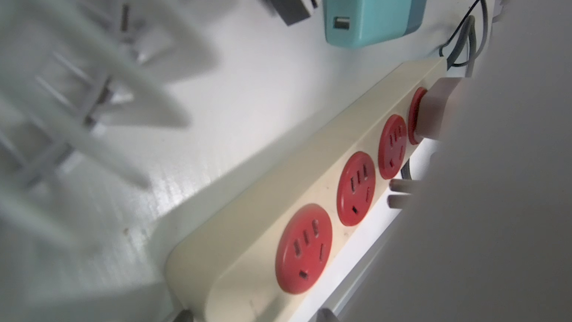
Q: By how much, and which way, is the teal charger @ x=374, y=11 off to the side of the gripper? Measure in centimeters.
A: right: 5.7 centimeters
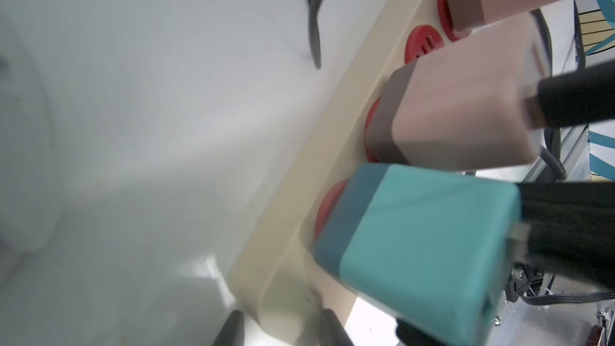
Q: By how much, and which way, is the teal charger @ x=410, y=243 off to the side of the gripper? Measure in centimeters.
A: right: 3.6 centimeters
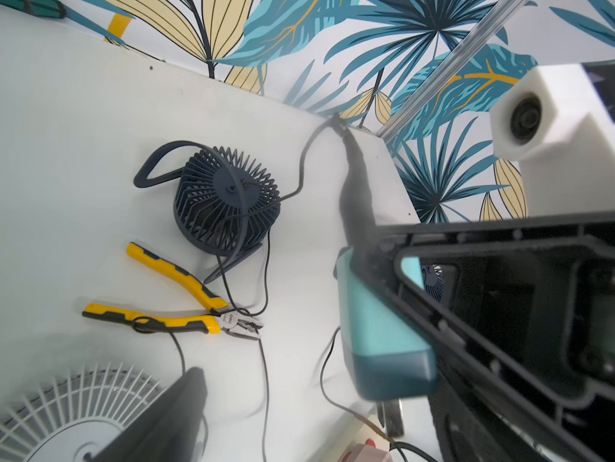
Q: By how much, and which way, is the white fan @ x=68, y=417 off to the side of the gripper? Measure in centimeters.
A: left: 16.3 centimeters
